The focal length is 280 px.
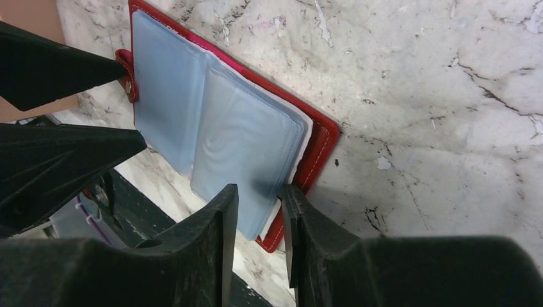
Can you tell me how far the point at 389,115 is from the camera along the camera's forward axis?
0.109 meters

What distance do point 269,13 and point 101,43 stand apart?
17.6cm

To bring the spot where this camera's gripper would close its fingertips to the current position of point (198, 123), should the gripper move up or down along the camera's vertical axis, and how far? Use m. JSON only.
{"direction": "up", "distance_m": 0.038}

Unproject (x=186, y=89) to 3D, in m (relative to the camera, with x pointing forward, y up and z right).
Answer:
(0.170, 0.040, -0.053)

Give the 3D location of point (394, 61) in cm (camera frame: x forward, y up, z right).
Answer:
(10.1, 3.4, 4.4)

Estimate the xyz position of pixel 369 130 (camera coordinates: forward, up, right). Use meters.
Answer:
(0.116, 0.011, 0.040)

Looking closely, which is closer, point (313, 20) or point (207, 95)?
point (313, 20)

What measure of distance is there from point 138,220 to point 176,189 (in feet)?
0.395

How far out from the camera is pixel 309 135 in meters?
0.129

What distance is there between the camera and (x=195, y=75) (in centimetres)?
16.1

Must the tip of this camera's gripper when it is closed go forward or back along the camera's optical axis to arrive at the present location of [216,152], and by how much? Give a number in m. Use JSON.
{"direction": "forward", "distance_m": 0.021}

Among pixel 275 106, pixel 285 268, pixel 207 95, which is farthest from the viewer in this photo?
pixel 285 268

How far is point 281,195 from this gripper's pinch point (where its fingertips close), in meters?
0.012

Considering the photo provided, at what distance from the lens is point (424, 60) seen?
9.5cm

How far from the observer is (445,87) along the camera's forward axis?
0.309 ft

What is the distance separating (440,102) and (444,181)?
31mm

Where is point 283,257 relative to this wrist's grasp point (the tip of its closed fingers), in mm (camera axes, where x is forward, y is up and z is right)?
(33, -49, 14)

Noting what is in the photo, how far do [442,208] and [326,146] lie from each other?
0.053 m

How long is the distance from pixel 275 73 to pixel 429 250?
0.115 meters

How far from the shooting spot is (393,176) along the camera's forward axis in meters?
0.117

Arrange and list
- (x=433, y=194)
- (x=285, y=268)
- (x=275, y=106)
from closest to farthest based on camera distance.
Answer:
(x=433, y=194) < (x=275, y=106) < (x=285, y=268)

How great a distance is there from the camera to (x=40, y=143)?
133 mm

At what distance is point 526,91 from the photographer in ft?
0.270

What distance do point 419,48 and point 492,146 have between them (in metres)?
0.041

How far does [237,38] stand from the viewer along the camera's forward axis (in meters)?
0.140

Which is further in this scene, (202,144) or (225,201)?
(202,144)

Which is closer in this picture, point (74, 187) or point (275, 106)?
point (275, 106)
